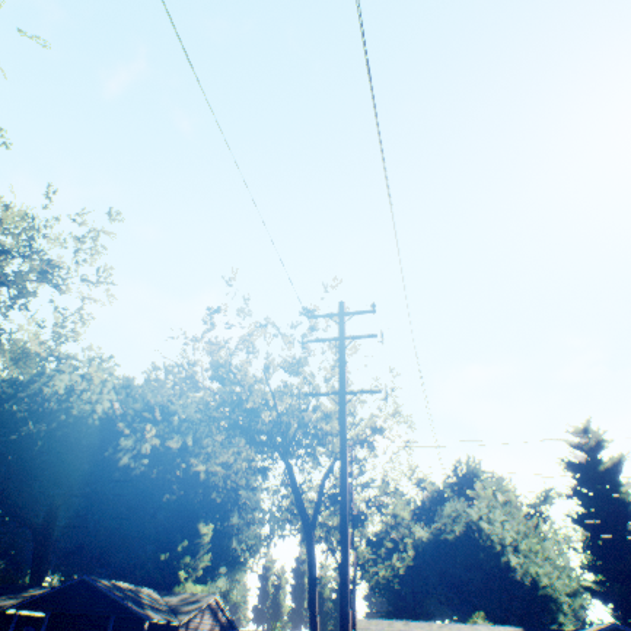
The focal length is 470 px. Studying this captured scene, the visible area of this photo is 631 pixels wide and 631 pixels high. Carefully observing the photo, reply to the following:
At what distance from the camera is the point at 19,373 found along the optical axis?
58.3 meters

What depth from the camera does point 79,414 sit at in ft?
192

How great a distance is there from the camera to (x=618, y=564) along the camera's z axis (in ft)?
138

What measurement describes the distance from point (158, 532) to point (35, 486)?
15689 mm

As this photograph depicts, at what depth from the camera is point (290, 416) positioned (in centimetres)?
4070

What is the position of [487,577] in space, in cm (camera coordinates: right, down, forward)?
(1953, 3033, 5612)

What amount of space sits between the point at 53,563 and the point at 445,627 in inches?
2232

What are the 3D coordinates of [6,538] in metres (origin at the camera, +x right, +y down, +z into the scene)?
(-44.37, 31.89, 64.62)

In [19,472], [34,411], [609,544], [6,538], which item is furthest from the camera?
[6,538]

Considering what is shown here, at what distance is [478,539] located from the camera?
199 ft

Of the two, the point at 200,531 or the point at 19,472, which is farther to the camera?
the point at 200,531

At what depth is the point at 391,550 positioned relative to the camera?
70983 millimetres

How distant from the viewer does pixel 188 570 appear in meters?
56.9

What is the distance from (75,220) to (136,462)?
1443 inches

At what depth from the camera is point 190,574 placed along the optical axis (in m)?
57.0

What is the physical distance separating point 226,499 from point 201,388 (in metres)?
26.6

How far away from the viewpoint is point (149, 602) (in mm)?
33694

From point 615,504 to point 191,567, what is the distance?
153 feet

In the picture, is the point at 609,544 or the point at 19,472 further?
the point at 19,472

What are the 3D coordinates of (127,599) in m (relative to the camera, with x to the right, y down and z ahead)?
(-12.70, 18.99, 30.86)

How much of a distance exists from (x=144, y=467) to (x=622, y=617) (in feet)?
158

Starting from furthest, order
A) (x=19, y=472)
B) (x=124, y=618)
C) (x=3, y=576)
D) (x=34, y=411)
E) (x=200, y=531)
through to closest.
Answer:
(x=3, y=576), (x=200, y=531), (x=34, y=411), (x=19, y=472), (x=124, y=618)

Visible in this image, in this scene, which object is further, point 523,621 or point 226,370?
point 523,621
